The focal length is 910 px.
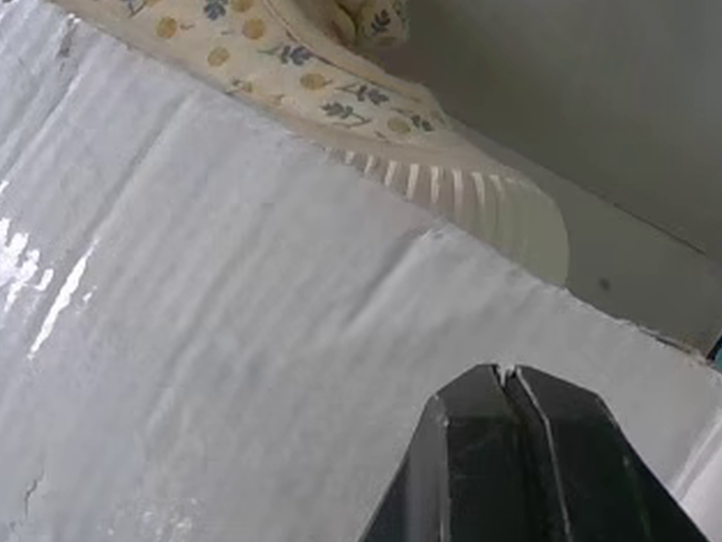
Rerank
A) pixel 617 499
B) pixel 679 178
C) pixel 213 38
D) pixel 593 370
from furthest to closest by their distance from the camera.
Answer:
pixel 679 178 > pixel 213 38 > pixel 593 370 > pixel 617 499

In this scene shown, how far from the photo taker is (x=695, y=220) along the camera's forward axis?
9.83 inches

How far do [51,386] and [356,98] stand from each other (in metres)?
0.076

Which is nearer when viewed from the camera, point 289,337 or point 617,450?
point 617,450

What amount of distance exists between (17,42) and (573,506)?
13.3 cm

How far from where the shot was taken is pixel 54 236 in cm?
15.0

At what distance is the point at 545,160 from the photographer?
0.271m

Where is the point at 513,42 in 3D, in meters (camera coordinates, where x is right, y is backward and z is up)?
(0.043, -0.255, 0.063)

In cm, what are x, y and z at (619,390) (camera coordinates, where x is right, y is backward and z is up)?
(3.6, -12.3, -1.7)

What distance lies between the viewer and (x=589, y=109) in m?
0.252

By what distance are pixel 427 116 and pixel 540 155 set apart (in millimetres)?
101

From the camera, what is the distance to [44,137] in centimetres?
15.5

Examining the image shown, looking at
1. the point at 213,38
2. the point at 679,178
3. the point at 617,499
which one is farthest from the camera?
the point at 679,178

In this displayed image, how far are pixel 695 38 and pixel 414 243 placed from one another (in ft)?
0.401

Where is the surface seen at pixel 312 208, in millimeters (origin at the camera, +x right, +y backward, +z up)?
(-7, -144, 9)

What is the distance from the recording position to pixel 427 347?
0.134 metres

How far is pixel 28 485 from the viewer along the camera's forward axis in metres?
0.144

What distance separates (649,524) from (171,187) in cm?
10.2

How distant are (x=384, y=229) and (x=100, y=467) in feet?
0.185

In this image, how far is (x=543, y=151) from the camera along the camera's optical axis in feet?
0.884

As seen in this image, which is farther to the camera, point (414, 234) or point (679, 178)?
point (679, 178)

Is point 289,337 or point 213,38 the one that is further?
point 213,38

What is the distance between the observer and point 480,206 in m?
0.161
